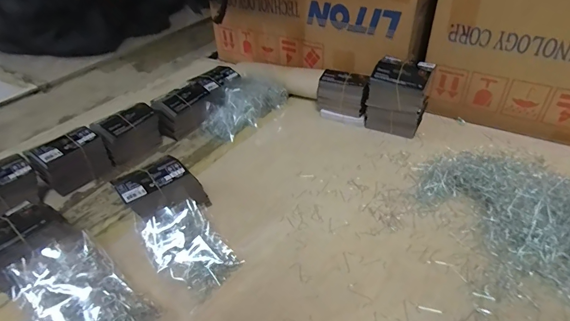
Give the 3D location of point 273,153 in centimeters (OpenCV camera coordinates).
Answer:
(-2.1, -1.3, 66.8)

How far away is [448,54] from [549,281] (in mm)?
456

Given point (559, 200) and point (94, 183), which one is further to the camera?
point (94, 183)

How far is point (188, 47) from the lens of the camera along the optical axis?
4.043 ft

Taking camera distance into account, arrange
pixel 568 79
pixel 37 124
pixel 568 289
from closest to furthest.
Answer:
1. pixel 568 289
2. pixel 568 79
3. pixel 37 124

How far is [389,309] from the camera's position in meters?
0.41

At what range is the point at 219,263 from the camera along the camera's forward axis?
0.47 m

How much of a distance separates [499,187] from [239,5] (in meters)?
0.73

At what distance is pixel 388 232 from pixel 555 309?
0.21 m

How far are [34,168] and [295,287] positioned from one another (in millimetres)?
460

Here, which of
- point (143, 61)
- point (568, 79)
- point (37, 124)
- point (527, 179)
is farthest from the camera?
point (143, 61)

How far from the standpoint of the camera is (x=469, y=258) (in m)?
0.47

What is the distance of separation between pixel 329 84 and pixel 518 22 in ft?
1.12

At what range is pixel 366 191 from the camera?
1.905 feet

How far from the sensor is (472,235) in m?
0.50

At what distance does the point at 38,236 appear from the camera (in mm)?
454

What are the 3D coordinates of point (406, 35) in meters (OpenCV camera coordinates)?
(0.249, -0.253, 0.732)

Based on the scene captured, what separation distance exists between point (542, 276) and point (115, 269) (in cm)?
54.7

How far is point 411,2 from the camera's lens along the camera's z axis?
2.282 ft

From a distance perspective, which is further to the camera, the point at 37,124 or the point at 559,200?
the point at 37,124

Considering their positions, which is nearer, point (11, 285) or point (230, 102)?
point (11, 285)

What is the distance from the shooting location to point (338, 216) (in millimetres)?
538

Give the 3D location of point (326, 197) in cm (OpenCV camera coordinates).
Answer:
(6.8, 6.0, 57.6)
